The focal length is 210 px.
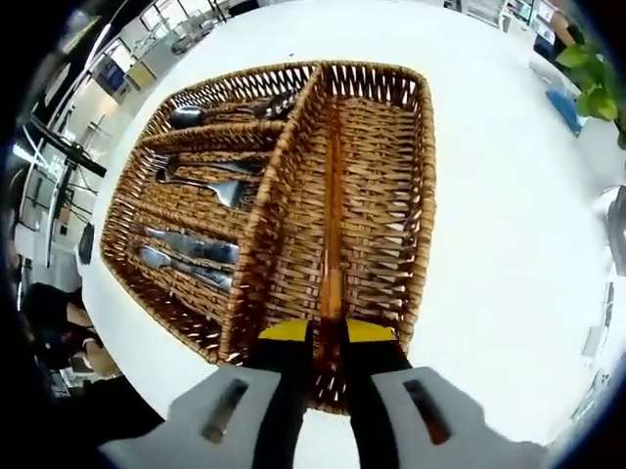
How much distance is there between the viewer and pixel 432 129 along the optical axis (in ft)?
0.374

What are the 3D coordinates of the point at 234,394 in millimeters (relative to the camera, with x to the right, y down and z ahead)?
(-29, 54, 46)

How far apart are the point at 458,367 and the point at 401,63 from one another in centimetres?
35.0

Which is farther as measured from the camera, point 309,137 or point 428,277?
point 309,137

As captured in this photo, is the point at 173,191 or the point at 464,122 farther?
the point at 173,191

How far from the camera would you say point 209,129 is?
152mm

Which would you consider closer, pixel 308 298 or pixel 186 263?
pixel 308 298

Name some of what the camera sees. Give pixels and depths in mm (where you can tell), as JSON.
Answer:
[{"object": "potted plant", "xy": [592, 83]}, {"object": "thin wooden stick", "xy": [333, 195], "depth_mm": 156}, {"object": "brown wicker tray", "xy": [416, 195]}]

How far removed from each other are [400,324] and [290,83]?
23.2 centimetres

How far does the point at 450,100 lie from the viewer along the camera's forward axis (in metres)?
0.179

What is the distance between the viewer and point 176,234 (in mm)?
173

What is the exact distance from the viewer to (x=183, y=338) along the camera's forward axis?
0.333ft

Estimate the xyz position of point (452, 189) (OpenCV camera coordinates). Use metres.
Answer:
(0.111, -0.034, 0.154)

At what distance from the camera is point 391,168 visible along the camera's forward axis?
15.8 cm

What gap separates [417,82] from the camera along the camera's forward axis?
0.131 m

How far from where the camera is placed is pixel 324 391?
0.103 meters

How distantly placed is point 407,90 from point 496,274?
0.184 meters

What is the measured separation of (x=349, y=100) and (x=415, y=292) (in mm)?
185
